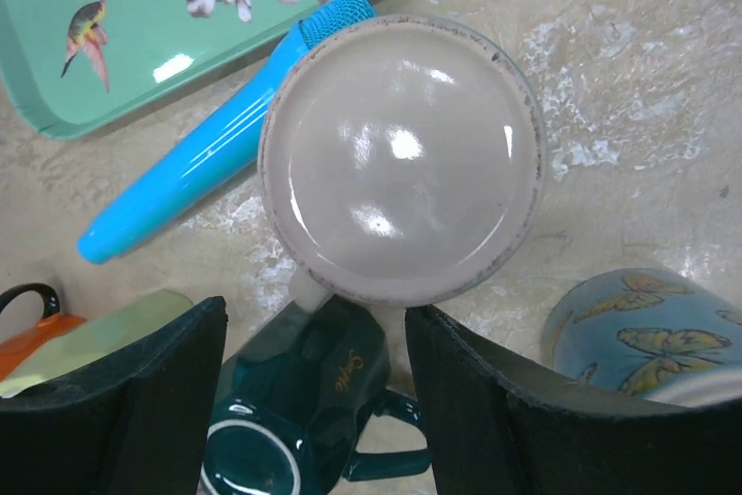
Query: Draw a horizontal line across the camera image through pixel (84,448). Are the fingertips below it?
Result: No.
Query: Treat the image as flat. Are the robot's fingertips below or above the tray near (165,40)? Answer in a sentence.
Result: The robot's fingertips appear below the tray near (165,40) in the image.
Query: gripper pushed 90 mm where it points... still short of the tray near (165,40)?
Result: Yes
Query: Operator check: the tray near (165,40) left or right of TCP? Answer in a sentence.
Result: In the photo, the tray near (165,40) is found to the left of the gripper.
